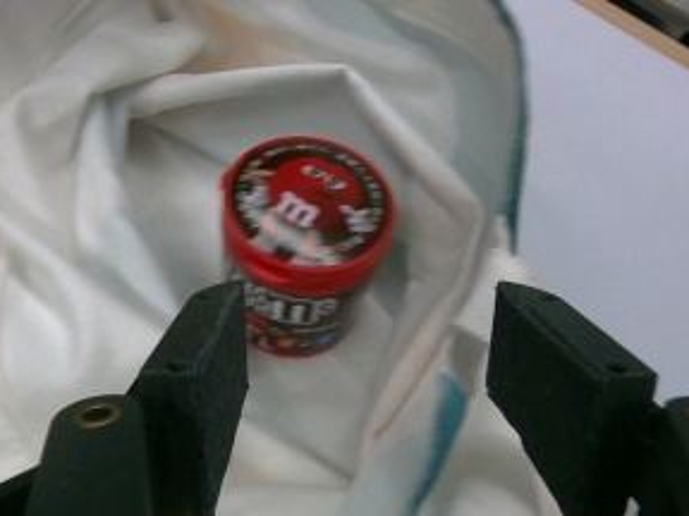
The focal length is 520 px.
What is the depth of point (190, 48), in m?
0.258
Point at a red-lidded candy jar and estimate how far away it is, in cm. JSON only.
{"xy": [309, 244], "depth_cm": 17.7}
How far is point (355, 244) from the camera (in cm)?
18.0
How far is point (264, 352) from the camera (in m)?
0.233
